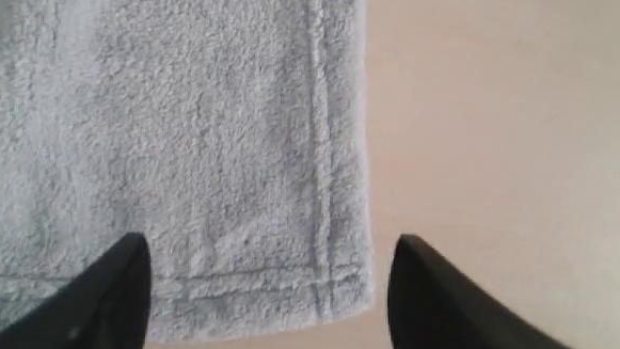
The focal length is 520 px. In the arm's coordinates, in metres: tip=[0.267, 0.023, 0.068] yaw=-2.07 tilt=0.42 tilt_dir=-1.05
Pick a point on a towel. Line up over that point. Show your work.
Towel: pixel (148, 60)
Spot straight below the gripper: (225, 216)
Offset right in the image ≈ -0.028 m
Offset up in the image ≈ 0.055 m
Image right, in the arm's axes = (cos(yaw), sin(yaw)) = (cos(-2.07), sin(-2.07)) = (-0.479, -0.878)
Image up, in the arm's axes = (-sin(yaw), cos(yaw)) = (0.878, -0.479)
Move = offset right × image right + offset up × image up = -0.028 × (-0.479, -0.878) + 0.055 × (0.878, -0.479) = (0.062, -0.002) m
Target = tip + move = (0.267, 0.023) + (0.062, -0.002) = (0.329, 0.021) m
Length of the move = √(0.062² + (-0.002)²) = 0.062 m
Already lined up (within 0.02 m)? 0.062 ≥ 0.02, so no
